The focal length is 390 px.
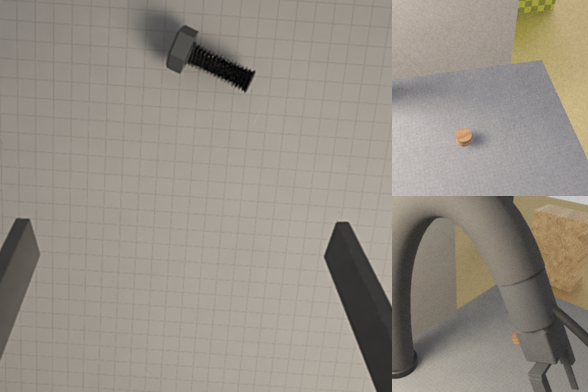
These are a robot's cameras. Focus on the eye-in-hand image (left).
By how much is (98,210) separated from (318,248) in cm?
12.2

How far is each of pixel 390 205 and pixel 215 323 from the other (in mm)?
117

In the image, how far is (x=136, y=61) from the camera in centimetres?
19.7

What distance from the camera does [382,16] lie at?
0.636 feet

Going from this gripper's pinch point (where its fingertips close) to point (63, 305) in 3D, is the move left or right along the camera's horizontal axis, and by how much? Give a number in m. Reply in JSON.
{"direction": "left", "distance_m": 0.073}

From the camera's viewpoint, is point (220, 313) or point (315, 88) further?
point (220, 313)

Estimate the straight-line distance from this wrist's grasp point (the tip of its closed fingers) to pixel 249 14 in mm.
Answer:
141

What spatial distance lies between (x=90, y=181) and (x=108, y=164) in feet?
0.05

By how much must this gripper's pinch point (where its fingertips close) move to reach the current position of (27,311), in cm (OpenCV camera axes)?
(-9.4, 5.6, 12.4)

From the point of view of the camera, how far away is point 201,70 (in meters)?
0.20

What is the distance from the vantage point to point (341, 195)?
0.21 metres

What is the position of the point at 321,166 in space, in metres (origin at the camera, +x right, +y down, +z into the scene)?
(0.067, -0.015, 0.208)

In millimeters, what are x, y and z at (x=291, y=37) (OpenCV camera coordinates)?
(48, -79, 195)

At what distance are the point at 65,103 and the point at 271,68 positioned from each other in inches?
4.21

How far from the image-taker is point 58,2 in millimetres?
191

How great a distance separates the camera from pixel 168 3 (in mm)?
192

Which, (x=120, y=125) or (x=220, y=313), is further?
(x=220, y=313)

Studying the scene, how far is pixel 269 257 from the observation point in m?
0.22

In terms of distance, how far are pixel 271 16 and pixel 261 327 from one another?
167 millimetres

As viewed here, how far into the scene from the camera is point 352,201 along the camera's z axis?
0.21 meters

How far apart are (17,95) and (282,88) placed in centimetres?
13.6

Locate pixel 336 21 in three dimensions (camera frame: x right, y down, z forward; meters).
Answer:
(0.070, -0.086, 0.194)

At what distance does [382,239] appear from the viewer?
0.707ft

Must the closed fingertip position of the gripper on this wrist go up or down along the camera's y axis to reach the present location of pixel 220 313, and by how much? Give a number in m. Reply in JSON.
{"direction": "down", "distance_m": 0.057}
